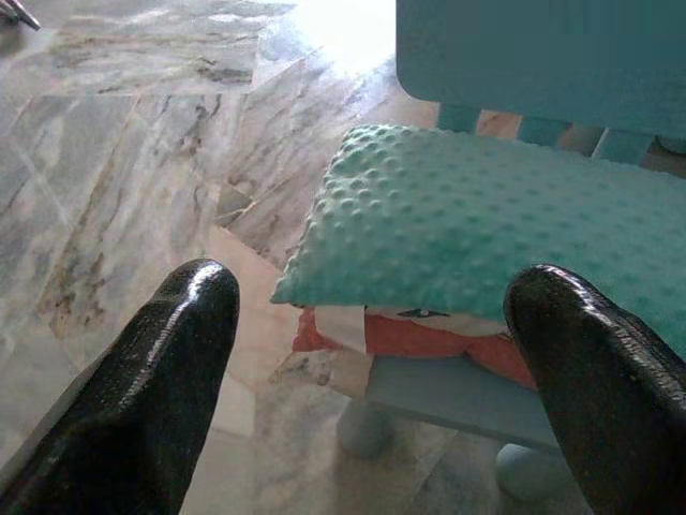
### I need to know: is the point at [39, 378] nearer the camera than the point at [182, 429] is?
No.

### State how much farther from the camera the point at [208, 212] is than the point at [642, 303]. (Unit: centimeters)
68.6 centimeters.

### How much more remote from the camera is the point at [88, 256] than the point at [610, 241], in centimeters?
60.6 centimeters.

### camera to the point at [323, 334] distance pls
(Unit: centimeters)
42.5 centimeters.

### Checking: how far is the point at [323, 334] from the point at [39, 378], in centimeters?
71.9 centimeters.

